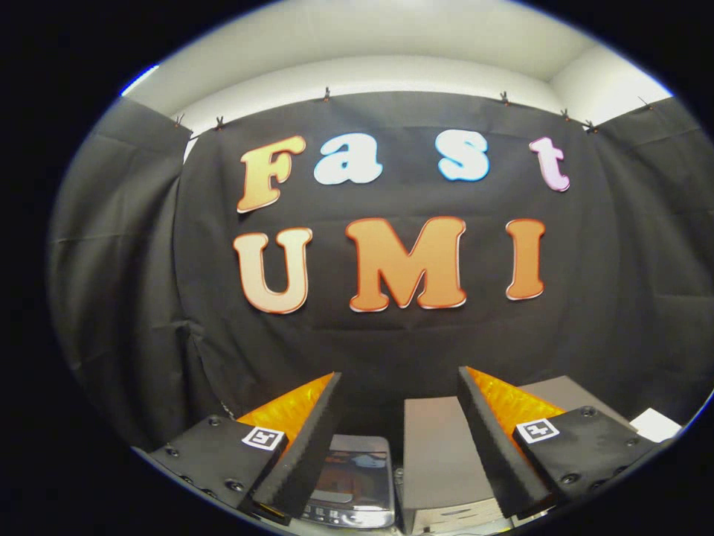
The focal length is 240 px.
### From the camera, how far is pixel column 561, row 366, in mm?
640 mm

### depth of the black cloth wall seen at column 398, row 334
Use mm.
727 mm

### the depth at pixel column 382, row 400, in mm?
739 mm

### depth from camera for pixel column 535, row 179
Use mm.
662 mm

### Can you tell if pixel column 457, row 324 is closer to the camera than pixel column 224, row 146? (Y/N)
Y

